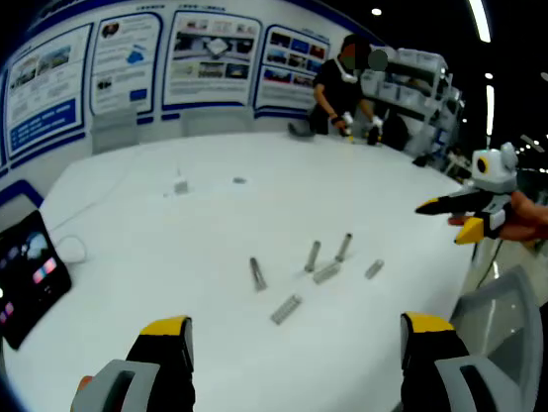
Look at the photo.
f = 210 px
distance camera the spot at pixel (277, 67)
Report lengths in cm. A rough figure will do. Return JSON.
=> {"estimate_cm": 206}
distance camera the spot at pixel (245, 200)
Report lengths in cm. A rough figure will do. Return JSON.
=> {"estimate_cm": 50}
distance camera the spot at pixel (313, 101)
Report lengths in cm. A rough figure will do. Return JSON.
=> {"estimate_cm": 257}
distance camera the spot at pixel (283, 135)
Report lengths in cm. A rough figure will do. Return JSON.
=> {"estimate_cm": 122}
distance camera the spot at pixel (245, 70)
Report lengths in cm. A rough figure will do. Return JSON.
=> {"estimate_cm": 192}
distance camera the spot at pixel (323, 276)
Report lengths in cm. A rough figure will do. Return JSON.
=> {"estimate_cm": 31}
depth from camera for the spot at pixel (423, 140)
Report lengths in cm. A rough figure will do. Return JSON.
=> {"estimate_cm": 190}
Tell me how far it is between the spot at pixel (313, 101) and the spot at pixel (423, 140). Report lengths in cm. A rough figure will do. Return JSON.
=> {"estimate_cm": 151}
